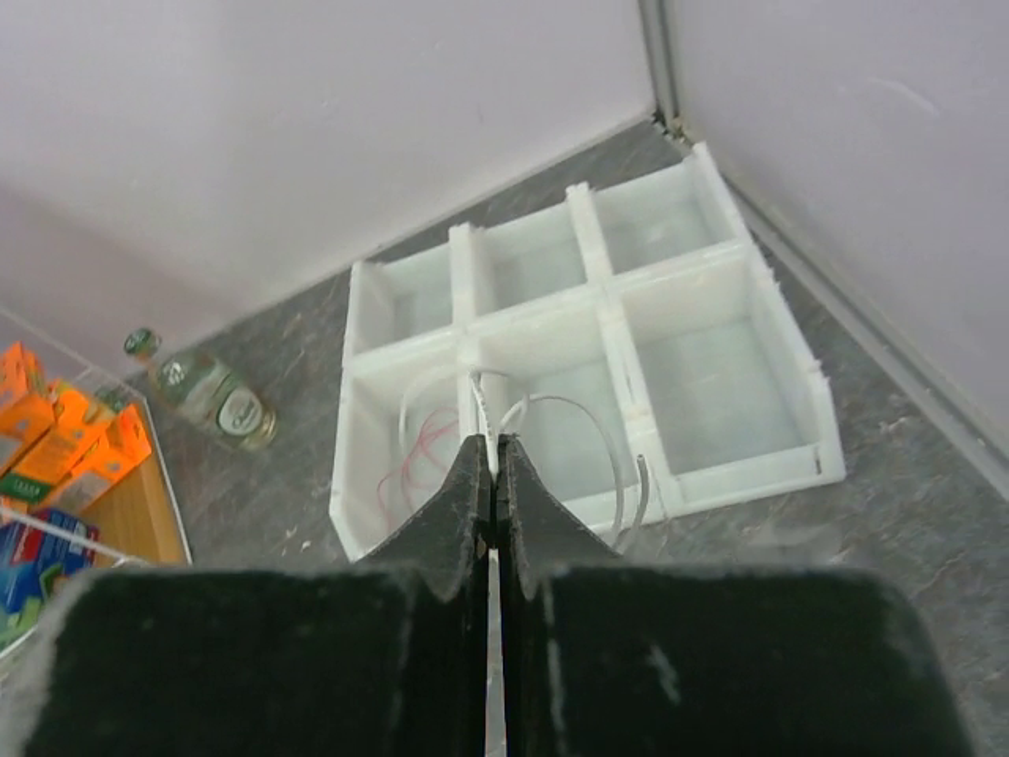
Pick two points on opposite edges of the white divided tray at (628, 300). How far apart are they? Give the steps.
True size ≈ 35.9 cm
Edges: (341, 409), (787, 308)
Size in the image = √((787 − 341)² + (409 − 308)²) = 457 px
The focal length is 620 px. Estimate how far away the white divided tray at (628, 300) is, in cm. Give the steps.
Depth = focal length × true size / size in the image = 620 × 35.9 / 457 = 48.7 cm
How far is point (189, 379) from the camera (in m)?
0.56
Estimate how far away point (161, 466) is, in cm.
67.7
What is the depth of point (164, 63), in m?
0.59
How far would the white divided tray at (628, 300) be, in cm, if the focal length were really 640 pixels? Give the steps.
Depth = focal length × true size / size in the image = 640 × 35.9 / 457 = 50.3 cm
